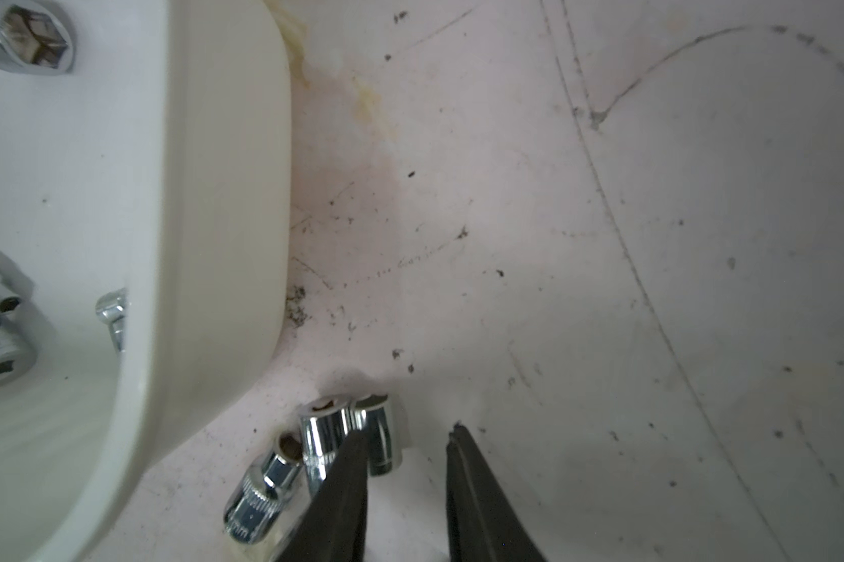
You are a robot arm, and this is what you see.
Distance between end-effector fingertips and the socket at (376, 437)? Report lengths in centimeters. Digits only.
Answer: 1.1
